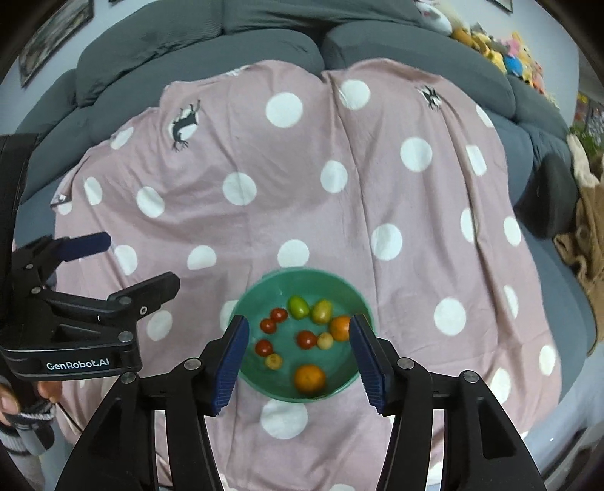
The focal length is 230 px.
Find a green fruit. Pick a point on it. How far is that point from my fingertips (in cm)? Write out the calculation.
Where the fingertips would meet: pixel (302, 322), depth: about 12.9 cm
Green fruit: pixel (297, 307), depth: about 38.3 cm
Forward = object depth - fingertip depth = 38.3 - 12.9 = 25.4 cm
Right of the fingertips: about -0.6 cm
Down from the fingertips: about 4.5 cm
Distance = sqrt(forward^2 + right^2 + down^2) = sqrt(25.4^2 + (-0.6)^2 + 4.5^2) = 25.8 cm
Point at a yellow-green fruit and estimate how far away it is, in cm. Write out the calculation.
Position in the image: (321, 311)
Opposite edges: (321, 299), (321, 324)
Apparent span = 324 - 299 = 25 px
Real span: about 4.1 cm
Depth = focal length * real span / apparent span = 230 * 4.1 / 25 = 37.7 cm
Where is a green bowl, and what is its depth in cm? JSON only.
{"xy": [261, 291], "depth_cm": 36.7}
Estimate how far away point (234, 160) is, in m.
0.397
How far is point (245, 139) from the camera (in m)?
0.381
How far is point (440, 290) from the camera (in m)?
0.377
